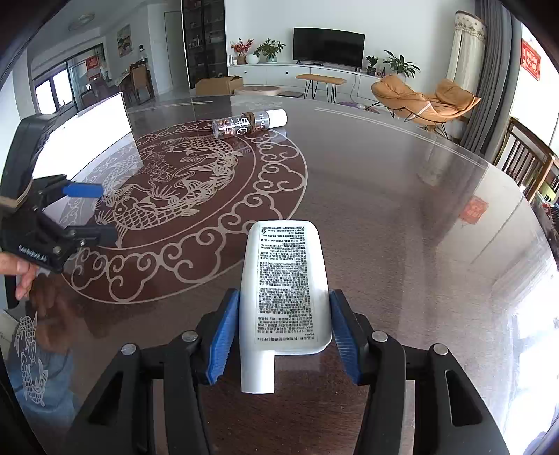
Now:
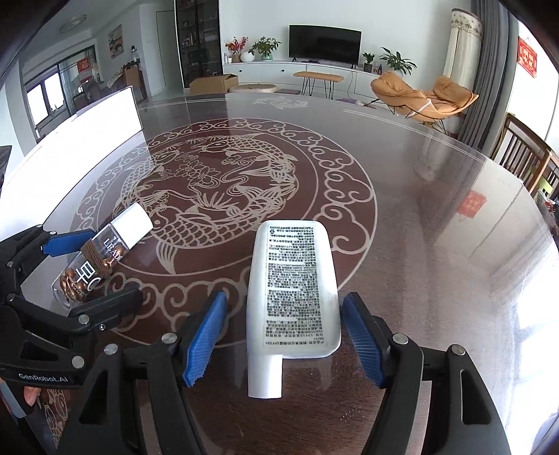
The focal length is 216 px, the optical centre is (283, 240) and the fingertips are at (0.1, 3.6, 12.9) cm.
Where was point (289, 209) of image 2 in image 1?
[217, 198]
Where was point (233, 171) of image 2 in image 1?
[186, 167]
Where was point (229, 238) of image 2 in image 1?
[163, 221]
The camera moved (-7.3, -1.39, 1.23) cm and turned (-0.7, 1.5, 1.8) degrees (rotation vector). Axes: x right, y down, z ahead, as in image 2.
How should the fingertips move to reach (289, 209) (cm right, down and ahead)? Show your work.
Match in image 1: (217, 198)
Lens distortion: small
Corrected for the turn = (217, 198) rotated by (0.7, -1.5, -1.8) degrees = (209, 197)
Shift in x = 209 - 289 = -80 px
Pixels from centre = 209 - 283 = -74 px
Depth = (focal length * move right - pixels from centre * move ahead) / shift = (216 * (-7.3) - (-74) * 1.23) / (-80) = (-1576.8 - (-91.02)) / (-80) = -1485.78 / (-80) = 18.6 cm
Right of the camera = (x - centre x) * depth / focal length = (289 - 283) * 18.6 / 216 = 0.5 cm
Down from the camera = (y - centre y) * depth / focal length = (209 - 240) * 18.6 / 216 = -2.7 cm
From the fingertips = (right, down, depth) - fingertips = (0.5, -2.7, 18.6) - (0.1, 3.6, 12.9) = (0.4, -6.3, 5.7) cm
Is that point where the fingertips would close? no
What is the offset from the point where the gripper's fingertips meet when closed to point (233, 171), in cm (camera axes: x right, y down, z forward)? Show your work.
Match in image 1: (186, 167)
Lens distortion: too large to triangulate
Depth by eye ~ 21.1 cm
Right of the camera ~ -5.1 cm
Down from the camera ~ -7.1 cm
From the fingertips = (right, down, depth) - fingertips = (-5.1, -7.1, 21.1) - (0.1, 3.6, 12.9) = (-5.2, -10.7, 8.2) cm
Is that point where the fingertips would close? no
